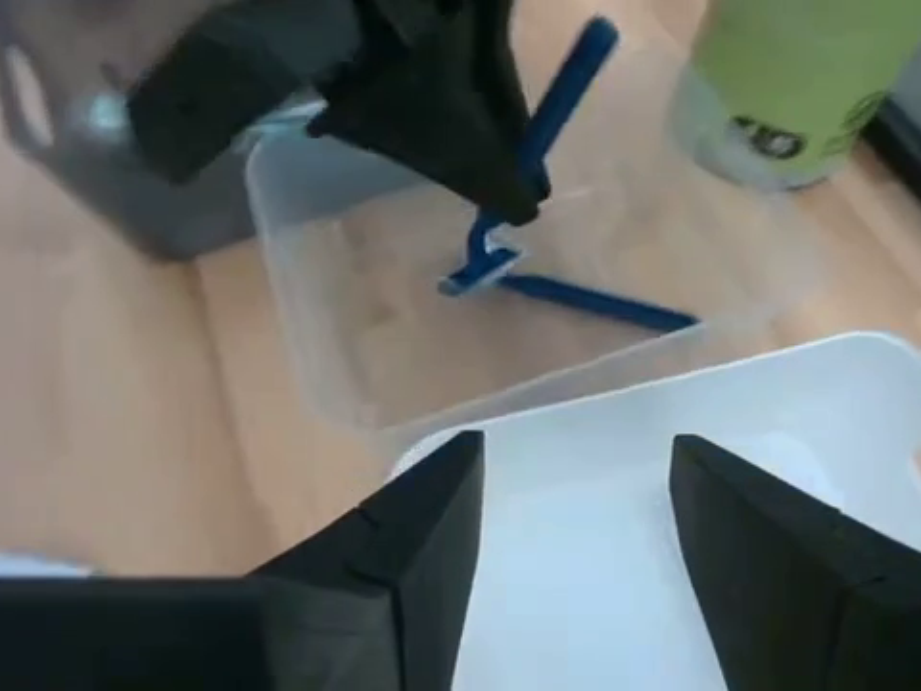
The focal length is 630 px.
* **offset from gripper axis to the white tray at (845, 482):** Right by 12.0 cm, down by 8.8 cm.
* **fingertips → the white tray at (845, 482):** 19.8 cm.
